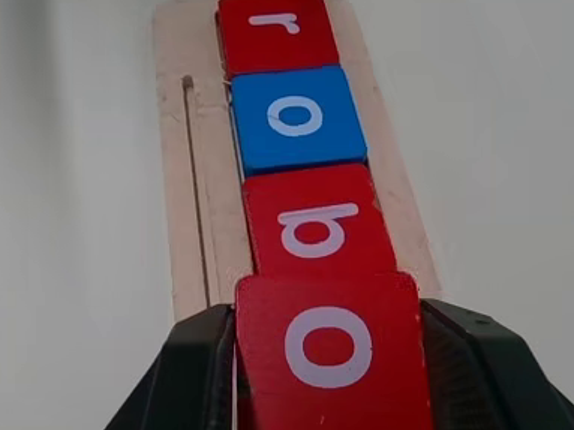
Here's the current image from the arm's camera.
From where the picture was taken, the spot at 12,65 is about 6.9 inches away.
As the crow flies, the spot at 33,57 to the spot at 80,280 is 3.1 inches.
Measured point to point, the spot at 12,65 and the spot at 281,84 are 3.4 inches apart.
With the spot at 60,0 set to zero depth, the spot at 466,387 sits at -4.4 inches.
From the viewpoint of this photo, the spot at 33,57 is 6.9 inches away.
